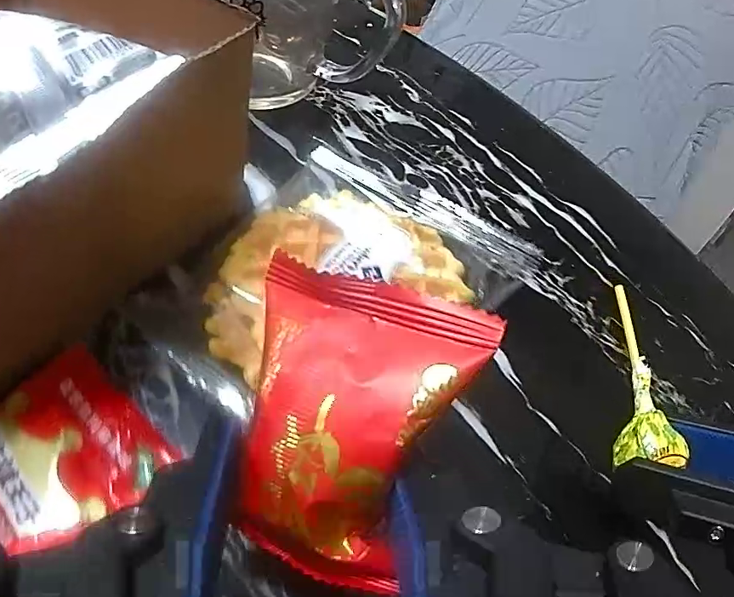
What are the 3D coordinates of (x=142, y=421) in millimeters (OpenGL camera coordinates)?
(-70, -40, -151)

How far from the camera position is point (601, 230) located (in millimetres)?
272

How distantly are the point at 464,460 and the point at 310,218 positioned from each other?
10.2 cm

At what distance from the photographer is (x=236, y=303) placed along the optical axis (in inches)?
6.54

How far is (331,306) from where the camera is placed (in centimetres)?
10.8

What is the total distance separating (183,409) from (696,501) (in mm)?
162

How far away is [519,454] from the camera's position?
0.181 meters

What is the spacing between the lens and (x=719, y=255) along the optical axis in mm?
1460

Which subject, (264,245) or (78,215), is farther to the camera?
(264,245)

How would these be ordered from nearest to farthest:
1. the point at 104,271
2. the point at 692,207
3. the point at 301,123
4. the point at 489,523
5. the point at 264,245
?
1. the point at 489,523
2. the point at 104,271
3. the point at 264,245
4. the point at 301,123
5. the point at 692,207

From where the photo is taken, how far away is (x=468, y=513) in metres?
0.082

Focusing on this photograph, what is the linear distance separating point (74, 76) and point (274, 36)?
5.52 inches

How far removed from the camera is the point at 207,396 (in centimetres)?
16.5

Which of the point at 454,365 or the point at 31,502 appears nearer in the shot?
the point at 454,365

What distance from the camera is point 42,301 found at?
0.442 feet

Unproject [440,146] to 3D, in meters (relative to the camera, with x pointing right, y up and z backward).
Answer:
(0.042, 0.083, -0.279)

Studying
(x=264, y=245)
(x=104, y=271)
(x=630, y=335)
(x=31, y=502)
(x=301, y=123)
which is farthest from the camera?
(x=301, y=123)

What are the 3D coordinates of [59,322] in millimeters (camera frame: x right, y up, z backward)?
(-99, -8, -148)

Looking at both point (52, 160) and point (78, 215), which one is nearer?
point (52, 160)

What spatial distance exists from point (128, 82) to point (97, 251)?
0.057 meters

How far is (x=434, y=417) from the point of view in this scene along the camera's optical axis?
0.095m

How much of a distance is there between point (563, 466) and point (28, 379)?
0.193 metres

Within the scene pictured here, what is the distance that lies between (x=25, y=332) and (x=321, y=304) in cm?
9.9
